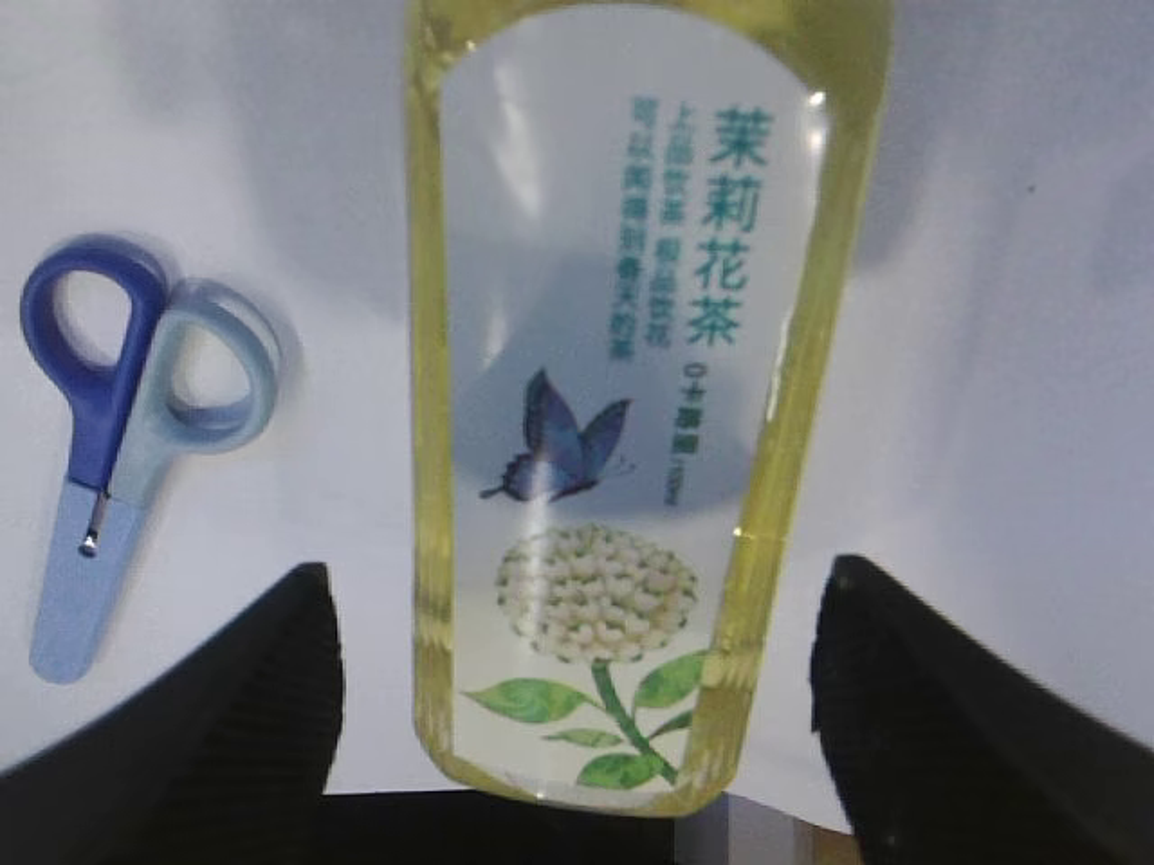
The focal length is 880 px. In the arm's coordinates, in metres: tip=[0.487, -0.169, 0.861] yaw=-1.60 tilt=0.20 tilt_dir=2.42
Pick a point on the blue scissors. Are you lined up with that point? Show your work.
Blue scissors: pixel (134, 427)
Where the gripper would land: (573, 570)
Offset right in the picture ≈ -0.097 m
Offset up in the picture ≈ -0.021 m (as if seen from straight overhead; perspective puts the point's pixel above the landing spot)
Picture right, in the arm's axes = (cos(yaw), sin(yaw)) = (cos(-1.60), sin(-1.60)) = (-0.029, -1.000)
Picture up, in the arm's axes = (-sin(yaw), cos(yaw)) = (1.000, -0.029)
Move = offset right × picture right + offset up × picture up = -0.097 × (-0.029, -1.000) + (-0.021) × (1.000, -0.029) = (-0.018, 0.098) m
Goal = tip + move = (0.487, -0.169) + (-0.018, 0.098) = (0.469, -0.071) m
Distance to move = √((-0.018)² + 0.098²) = 0.100 m
Lined up (within 0.02 m)? 0.100 ≥ 0.02, so no
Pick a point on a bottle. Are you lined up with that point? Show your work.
Bottle: pixel (639, 172)
Where the gripper would land: (573, 570)
Offset right in the picture ≈ 0.006 m
Offset up in the picture ≈ 0.055 m
Picture right, in the arm's axes = (cos(yaw), sin(yaw)) = (cos(-1.60), sin(-1.60)) = (-0.029, -1.000)
Picture up, in the arm's axes = (-sin(yaw), cos(yaw)) = (1.000, -0.029)
Move = offset right × picture right + offset up × picture up = 0.006 × (-0.029, -1.000) + 0.055 × (1.000, -0.029) = (0.055, -0.008) m
Goal = tip + move = (0.487, -0.169) + (0.055, -0.008) = (0.542, -0.177) m
Distance to move = √(0.055² + (-0.008)²) = 0.056 m
Lined up (within 0.02 m)? 0.056 ≥ 0.02, so no
